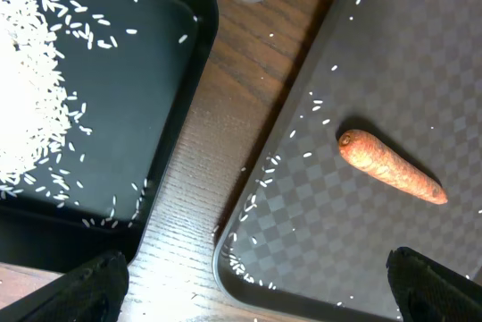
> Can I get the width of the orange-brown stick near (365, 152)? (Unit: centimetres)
2.3 centimetres wide.
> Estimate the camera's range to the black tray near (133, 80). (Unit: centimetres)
18.7 centimetres or so.
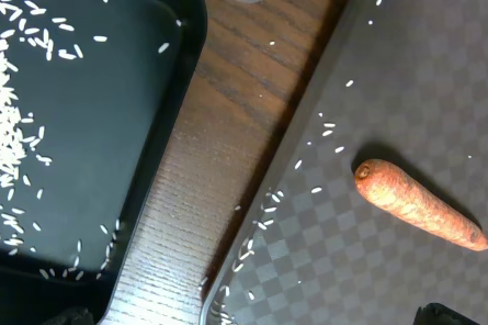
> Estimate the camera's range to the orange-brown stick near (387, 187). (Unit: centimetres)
21.1 centimetres or so.
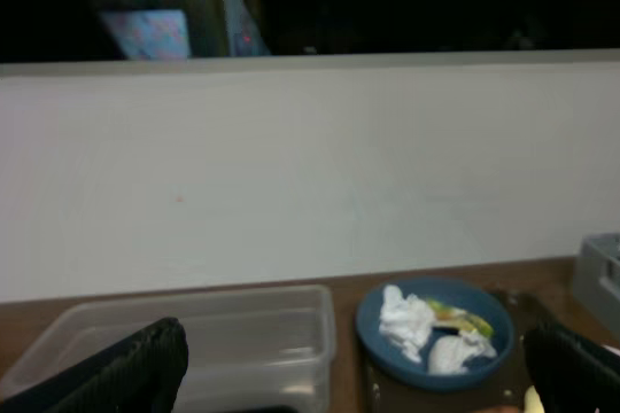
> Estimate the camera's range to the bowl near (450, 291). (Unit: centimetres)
57.0 centimetres or so.
